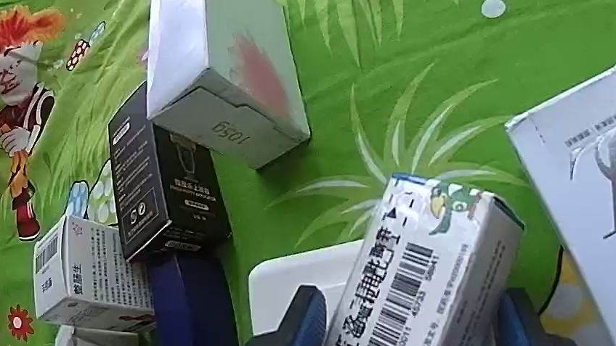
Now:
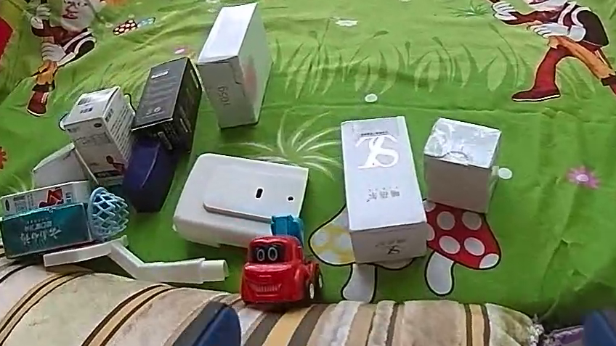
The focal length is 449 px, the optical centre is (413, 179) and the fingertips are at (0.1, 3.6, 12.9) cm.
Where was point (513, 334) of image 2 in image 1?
out of view
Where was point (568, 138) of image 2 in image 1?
out of view
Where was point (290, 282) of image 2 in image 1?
out of view
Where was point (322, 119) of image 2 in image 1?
[426, 85]
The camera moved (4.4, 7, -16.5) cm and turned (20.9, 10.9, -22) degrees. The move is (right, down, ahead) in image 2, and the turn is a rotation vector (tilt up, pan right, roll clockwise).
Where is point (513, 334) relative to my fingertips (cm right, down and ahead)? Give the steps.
Same point in image 1: out of view, so can't triangulate
Depth by eye ≈ 21.7 cm
Right of the camera ≈ 5.2 cm
Down from the camera ≈ 8.0 cm
From the fingertips = (right, down, depth) - fingertips = (5.2, 8.0, 21.7) - (0.1, 3.6, 12.9) = (5.1, 4.4, 8.8) cm
Would the fingertips close on that exact spot? no
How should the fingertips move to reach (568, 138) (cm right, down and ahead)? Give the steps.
Same point in image 1: out of view, so can't triangulate
Depth by eye ≈ 31.6 cm
Right of the camera ≈ 11.4 cm
Down from the camera ≈ -3.0 cm
From the fingertips = (right, down, depth) - fingertips = (11.4, -3.0, 31.6) - (0.1, 3.6, 12.9) = (11.3, -6.6, 18.7) cm
Would the fingertips close on that exact spot? no
